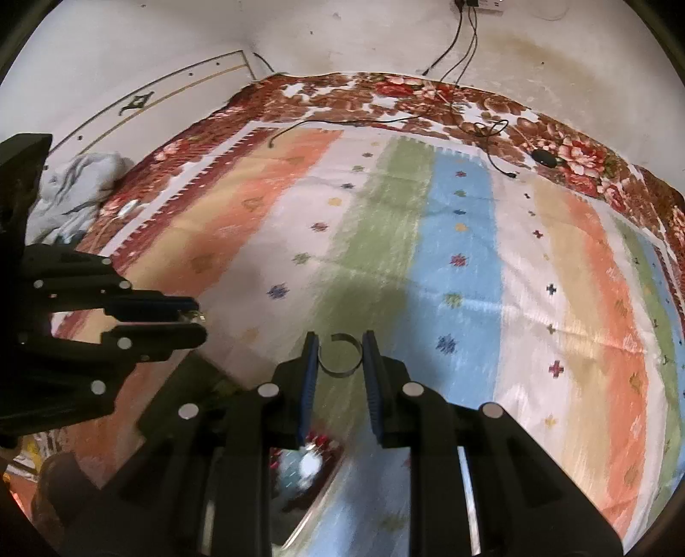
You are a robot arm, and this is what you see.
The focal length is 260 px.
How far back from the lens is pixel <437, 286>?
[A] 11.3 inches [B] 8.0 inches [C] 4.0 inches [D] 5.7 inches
A
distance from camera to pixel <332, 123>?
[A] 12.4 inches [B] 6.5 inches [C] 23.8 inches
C
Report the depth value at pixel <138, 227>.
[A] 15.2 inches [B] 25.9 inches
A
